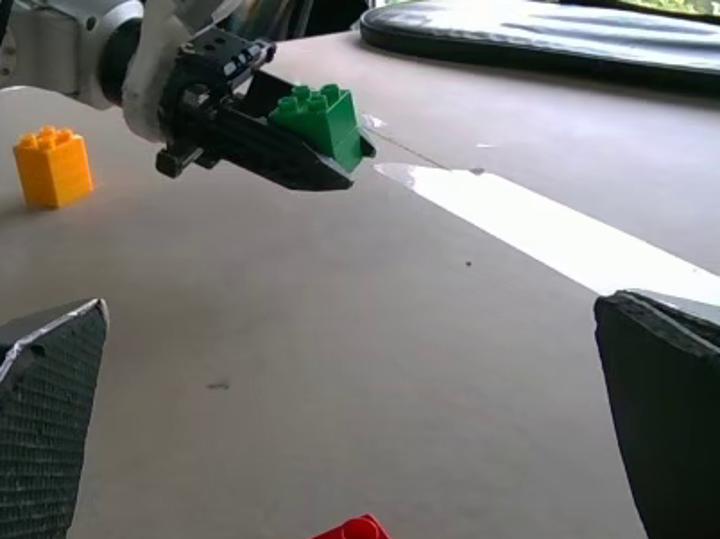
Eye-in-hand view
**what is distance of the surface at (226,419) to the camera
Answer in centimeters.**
25.4 centimeters.

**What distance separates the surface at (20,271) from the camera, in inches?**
13.8 inches.

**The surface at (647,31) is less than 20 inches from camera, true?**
No.

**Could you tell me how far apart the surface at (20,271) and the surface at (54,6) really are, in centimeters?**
13.8 centimeters.

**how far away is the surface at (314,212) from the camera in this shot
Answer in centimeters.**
40.5 centimeters.

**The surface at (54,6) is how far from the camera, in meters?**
0.346 meters.

